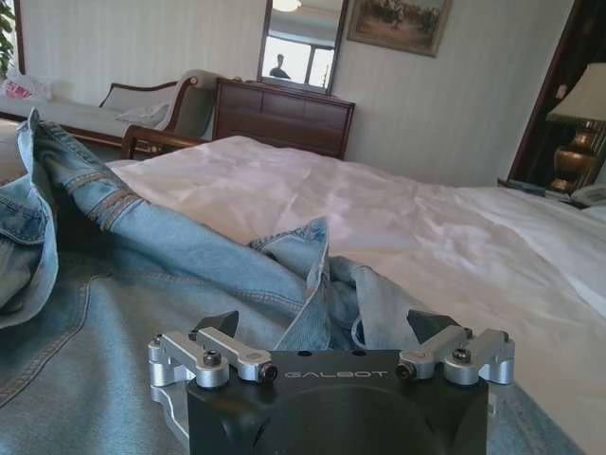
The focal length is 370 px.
**Question:** the camera and the point at [520, 178] less than 2 m apart? Answer yes or no.
**Answer:** No

**Question:** Do you think the point at [230, 87] or the point at [20, 53] is closer to the camera?
**Answer:** The point at [230, 87]

**Question:** Quick one: depth of the point at [186, 95]?
**Answer:** 2.92 m

**Question:** Of the point at [33, 385] and the point at [292, 290], which has the smaller depth?
**Answer:** The point at [33, 385]

**Question:** The point at [304, 183] — depth?
**Answer:** 1.10 m

